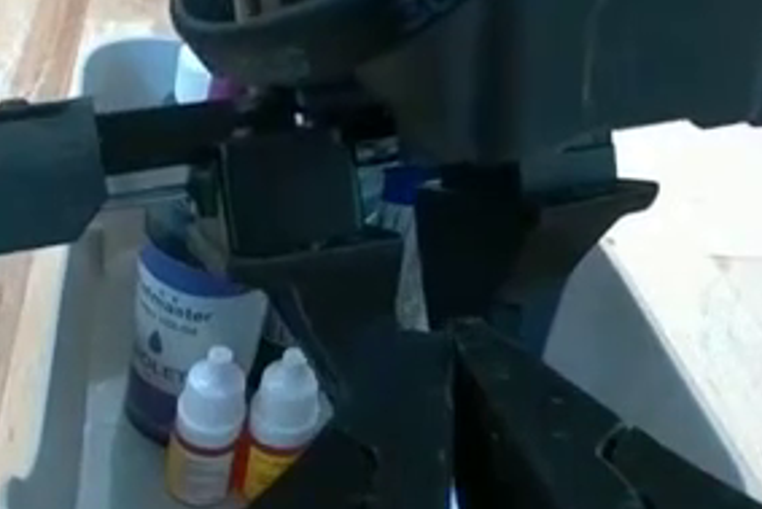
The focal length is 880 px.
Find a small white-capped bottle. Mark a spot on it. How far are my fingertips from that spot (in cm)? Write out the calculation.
Where the fingertips would meet: at (446, 349), depth: about 10.9 cm
Small white-capped bottle: at (211, 399), depth: about 21.2 cm
Ahead = object depth - fingertip depth = 21.2 - 10.9 = 10.3 cm
Right of the fingertips: about -4.7 cm
Down from the fingertips: about 3.0 cm
Straight-line distance = sqrt(ahead^2 + right^2 + down^2) = sqrt(10.3^2 + (-4.7)^2 + 3.0^2) = 11.7 cm
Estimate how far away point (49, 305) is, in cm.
28.5
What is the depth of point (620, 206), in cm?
16.7
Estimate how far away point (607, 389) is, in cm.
30.3
